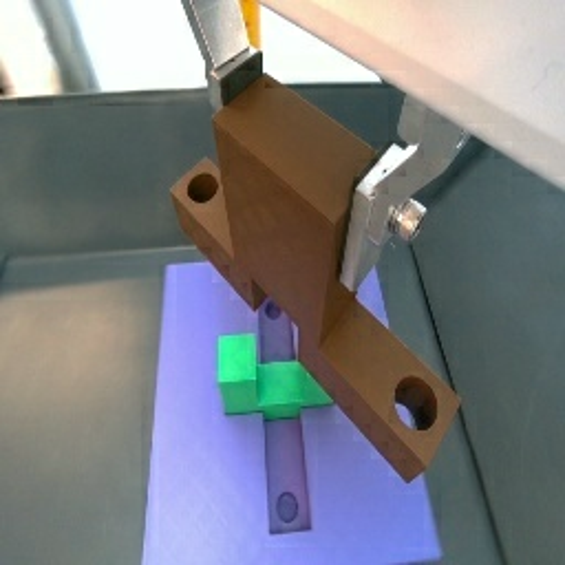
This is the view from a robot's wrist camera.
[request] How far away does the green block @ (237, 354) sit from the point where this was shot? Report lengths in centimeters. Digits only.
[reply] 27.3
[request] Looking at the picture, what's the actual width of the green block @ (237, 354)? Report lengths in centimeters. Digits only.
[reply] 2.7
